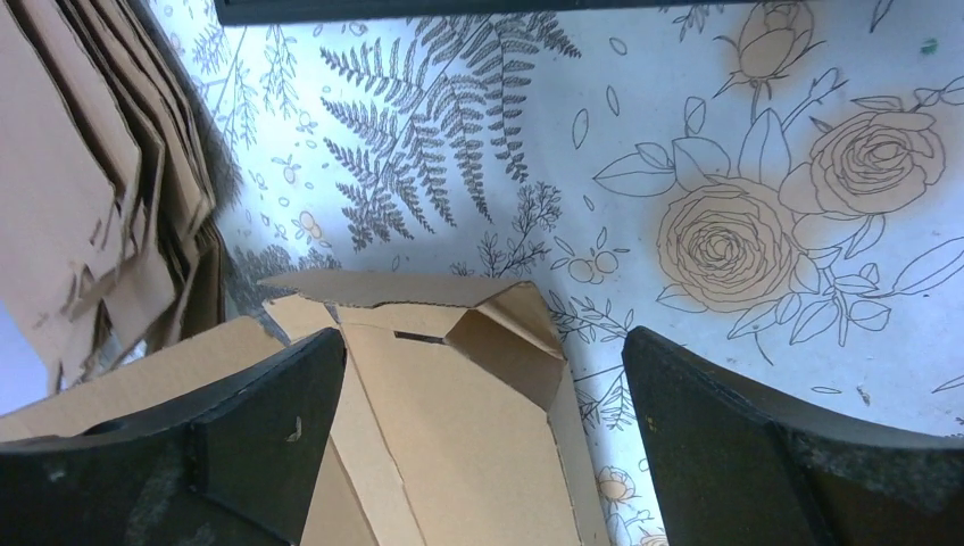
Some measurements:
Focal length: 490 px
Seen from the wrist camera, the box at (456, 469) is offset from the fingertips by 1.5 cm left.
Measured along the approach axis, the fingertips are short of the box at (456, 469) by 0.8 cm.
